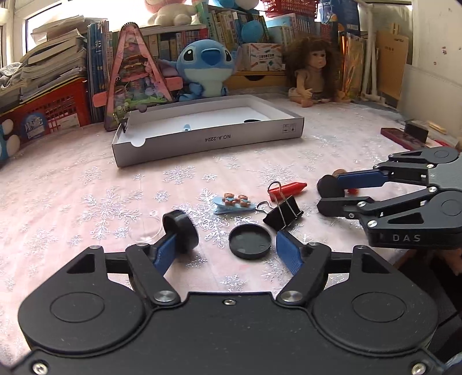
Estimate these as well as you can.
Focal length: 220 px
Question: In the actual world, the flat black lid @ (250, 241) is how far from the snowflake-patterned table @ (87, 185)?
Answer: 221mm.

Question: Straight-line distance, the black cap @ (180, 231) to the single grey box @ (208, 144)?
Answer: 183mm.

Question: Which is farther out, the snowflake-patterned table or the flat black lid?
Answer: The snowflake-patterned table.

